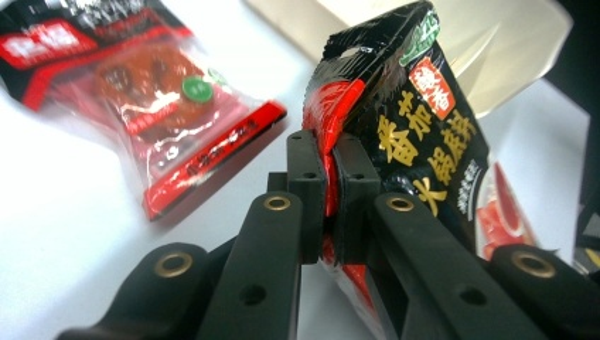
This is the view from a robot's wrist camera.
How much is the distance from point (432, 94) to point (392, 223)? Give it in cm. My estimate is 10.3 cm.
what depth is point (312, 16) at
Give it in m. The depth is 0.220 m.
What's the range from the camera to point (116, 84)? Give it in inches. It's 6.3 in away.
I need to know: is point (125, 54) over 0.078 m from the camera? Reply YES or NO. YES
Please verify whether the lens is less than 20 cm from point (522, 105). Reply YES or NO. NO
